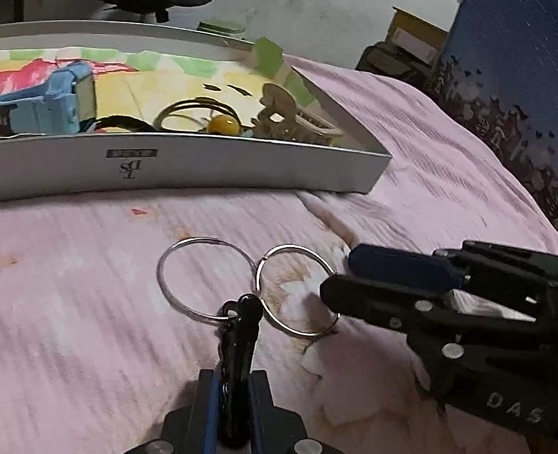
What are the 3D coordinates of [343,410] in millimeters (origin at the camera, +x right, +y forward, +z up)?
(26, 118, -67)

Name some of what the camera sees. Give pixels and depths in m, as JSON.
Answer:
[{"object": "short black strap", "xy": [240, 351], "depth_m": 0.115}, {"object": "shallow white box", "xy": [122, 173], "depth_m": 0.153}]

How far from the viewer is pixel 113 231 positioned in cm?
13.7

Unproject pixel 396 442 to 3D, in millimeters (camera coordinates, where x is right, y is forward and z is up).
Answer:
(49, 114, -81)

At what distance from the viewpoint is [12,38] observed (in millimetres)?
240

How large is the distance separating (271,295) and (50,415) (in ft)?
0.324

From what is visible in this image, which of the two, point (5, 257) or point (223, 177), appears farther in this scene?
point (223, 177)

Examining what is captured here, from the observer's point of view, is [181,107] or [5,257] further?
[181,107]

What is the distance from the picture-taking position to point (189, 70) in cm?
31.9

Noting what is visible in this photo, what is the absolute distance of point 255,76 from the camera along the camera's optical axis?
365mm

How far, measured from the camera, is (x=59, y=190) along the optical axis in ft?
0.459

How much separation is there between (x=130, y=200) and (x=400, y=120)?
40.3 centimetres

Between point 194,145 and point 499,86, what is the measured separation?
1287 millimetres

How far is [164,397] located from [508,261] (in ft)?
0.580

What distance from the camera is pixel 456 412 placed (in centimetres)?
13.2

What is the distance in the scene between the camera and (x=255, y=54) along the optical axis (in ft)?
1.247

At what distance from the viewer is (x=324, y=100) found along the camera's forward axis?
313 millimetres

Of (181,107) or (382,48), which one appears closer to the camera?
(181,107)
